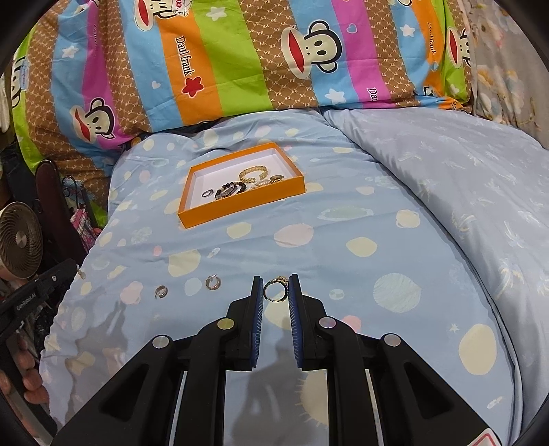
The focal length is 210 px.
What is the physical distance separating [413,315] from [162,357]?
194 mm

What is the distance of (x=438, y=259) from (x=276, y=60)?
63.0 cm

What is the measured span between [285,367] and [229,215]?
0.236 m

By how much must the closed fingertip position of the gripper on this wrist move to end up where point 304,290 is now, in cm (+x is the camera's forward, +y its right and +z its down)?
(7.3, 2.7, 2.2)

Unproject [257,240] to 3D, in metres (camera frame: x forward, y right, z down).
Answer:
(0.271, -0.023, 0.013)

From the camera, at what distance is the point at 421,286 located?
6.72 inches

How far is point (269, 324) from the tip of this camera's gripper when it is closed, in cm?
7.4

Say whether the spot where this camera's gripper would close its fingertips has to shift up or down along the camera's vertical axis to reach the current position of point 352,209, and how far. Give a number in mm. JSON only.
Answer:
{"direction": "up", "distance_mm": 66}

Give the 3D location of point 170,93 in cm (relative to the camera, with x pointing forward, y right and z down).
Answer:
(49.9, -32.7, -42.6)

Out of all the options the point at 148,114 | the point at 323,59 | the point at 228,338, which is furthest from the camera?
the point at 148,114

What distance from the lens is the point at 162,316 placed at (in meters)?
0.207

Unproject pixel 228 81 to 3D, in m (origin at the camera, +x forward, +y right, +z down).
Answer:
(0.521, -0.146, -0.454)

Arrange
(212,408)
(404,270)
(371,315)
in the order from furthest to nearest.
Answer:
1. (404,270)
2. (371,315)
3. (212,408)

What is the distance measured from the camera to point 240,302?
0.096 metres

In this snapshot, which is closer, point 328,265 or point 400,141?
point 328,265

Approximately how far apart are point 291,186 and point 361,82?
54.4cm

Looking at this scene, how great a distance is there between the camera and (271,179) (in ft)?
1.209

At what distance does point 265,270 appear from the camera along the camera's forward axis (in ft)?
0.760

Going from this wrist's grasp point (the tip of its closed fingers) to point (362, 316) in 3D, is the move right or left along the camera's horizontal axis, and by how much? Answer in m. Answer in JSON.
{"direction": "right", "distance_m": 0.076}

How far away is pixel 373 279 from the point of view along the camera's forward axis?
0.632ft

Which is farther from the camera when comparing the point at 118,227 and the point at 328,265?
the point at 118,227

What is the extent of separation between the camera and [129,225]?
387 millimetres

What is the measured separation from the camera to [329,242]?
0.243m

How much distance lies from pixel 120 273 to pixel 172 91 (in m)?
0.549

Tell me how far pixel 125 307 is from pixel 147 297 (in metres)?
0.042

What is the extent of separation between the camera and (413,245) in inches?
8.26

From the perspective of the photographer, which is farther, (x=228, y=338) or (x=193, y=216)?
(x=193, y=216)
